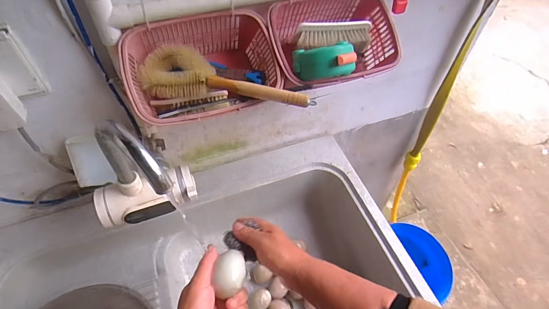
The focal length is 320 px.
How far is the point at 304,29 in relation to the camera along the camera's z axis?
1.712ft

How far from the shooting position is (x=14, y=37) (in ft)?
1.38

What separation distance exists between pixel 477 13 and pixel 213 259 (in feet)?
2.41

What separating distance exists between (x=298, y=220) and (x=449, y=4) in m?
0.61

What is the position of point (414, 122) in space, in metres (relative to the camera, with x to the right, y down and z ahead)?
(0.426, -0.097, 0.974)

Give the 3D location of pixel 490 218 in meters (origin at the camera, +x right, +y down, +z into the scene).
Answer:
(1.176, 0.346, 1.737)

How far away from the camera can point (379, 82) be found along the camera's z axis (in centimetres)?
77.9

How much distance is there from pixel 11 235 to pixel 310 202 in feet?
2.17

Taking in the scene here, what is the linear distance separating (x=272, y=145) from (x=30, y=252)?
0.56 meters

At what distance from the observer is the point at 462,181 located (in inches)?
73.87

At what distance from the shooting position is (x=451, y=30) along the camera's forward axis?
2.391 ft

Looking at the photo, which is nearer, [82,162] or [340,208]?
[82,162]

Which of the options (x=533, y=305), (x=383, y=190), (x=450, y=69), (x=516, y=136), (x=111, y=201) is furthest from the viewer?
(x=516, y=136)

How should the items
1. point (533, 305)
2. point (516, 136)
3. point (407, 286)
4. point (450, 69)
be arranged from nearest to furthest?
point (407, 286) → point (450, 69) → point (533, 305) → point (516, 136)

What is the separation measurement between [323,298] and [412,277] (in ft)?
1.07

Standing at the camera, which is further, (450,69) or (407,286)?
(450,69)

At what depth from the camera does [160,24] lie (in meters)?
0.45

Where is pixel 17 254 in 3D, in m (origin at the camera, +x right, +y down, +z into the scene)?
(-0.510, 0.199, 0.633)

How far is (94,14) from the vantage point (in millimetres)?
415

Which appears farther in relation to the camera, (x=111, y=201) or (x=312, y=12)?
(x=312, y=12)

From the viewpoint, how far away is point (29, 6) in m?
0.40

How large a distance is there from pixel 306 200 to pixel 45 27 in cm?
65.6

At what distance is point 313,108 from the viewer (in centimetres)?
76.6
